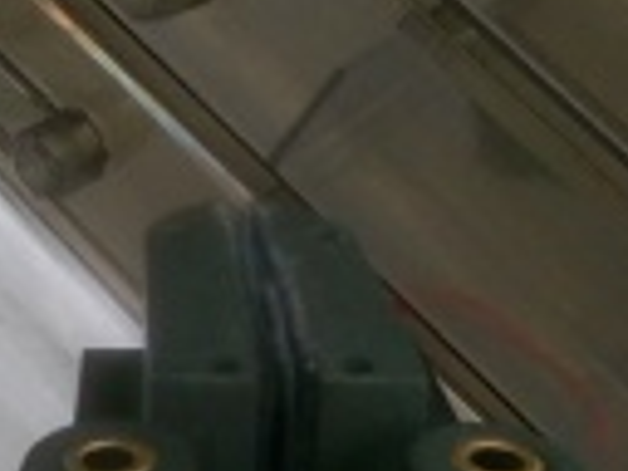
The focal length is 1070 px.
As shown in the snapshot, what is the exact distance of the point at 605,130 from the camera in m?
0.114

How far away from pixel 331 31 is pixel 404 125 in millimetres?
14

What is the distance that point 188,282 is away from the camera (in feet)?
0.298

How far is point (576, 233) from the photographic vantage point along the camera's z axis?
12.1 centimetres

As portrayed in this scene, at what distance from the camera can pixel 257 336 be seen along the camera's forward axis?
84 mm

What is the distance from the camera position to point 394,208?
13.1cm

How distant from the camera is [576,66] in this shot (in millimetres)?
113

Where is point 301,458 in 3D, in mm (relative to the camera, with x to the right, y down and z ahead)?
(-1, 16, 79)

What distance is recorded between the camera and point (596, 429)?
0.130 meters

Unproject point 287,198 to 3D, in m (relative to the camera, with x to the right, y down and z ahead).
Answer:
(-0.004, -0.005, 0.138)

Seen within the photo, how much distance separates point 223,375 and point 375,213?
0.191 ft

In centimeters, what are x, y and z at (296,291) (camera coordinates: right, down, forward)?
(-0.2, 0.5, 8.9)

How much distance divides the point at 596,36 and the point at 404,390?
4.9 centimetres

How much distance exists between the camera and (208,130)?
13.9 cm

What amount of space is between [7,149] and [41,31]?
2.1 cm

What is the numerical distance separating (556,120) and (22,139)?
0.072m

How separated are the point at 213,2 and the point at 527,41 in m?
0.038

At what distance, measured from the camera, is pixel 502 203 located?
0.405 ft
